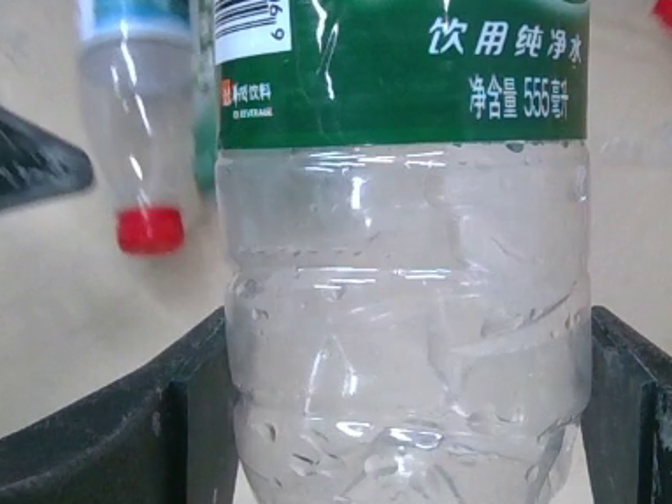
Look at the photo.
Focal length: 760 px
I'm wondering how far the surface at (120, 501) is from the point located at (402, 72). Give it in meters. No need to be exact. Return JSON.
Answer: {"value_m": 0.06}
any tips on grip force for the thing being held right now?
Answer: Keep the grip light but steady, since the thin plastic walls can dent or buckle if squeezed hard.
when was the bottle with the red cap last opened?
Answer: Can't tell from the photo when it was last opened.
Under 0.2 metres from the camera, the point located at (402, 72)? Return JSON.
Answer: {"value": true}
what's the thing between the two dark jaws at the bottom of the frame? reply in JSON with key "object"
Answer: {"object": "clear plastic bottle"}
